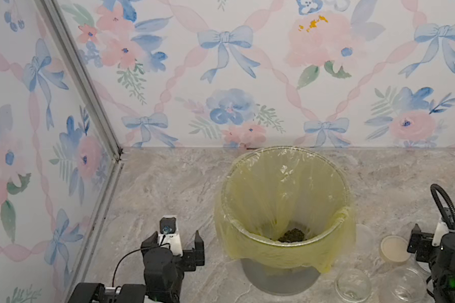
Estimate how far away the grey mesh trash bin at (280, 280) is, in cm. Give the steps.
Edge pixels: (246, 276), (315, 283)
Real size ~ 17.3 cm
Size in pixels = sqrt((315 - 246)**2 + (283 - 276)**2) = 69 px
Focal length ~ 380 px
Distance from the camera = focal length * real size / size in pixels = 380 * 17.3 / 69 = 95.3 cm
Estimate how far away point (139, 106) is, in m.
1.14
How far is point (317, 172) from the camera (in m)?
0.85
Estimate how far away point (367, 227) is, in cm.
104.2
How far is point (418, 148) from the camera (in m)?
1.27
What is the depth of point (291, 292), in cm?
93.2
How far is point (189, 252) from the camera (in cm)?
83.8
